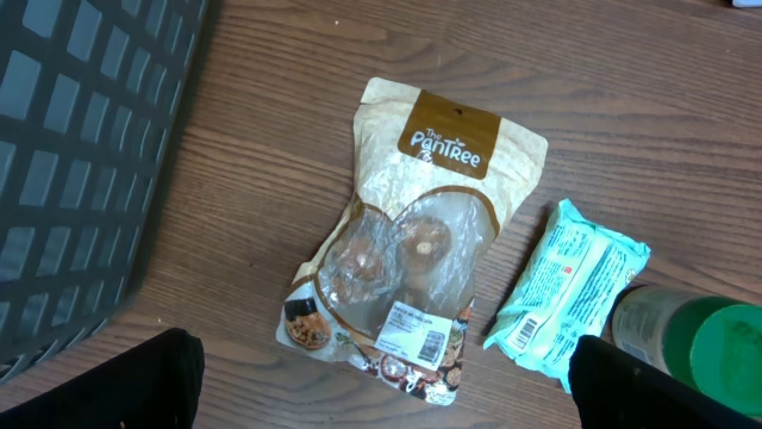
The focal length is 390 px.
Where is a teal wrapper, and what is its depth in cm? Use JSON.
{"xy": [588, 260], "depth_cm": 28.3}
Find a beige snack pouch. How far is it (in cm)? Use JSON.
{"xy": [376, 311], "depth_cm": 28.0}
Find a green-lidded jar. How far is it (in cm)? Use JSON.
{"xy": [686, 331], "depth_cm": 23.0}
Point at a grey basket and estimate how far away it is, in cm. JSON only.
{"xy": [101, 55], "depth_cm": 19.2}
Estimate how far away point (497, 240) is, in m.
0.31
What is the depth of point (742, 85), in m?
0.32
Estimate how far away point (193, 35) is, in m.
0.28
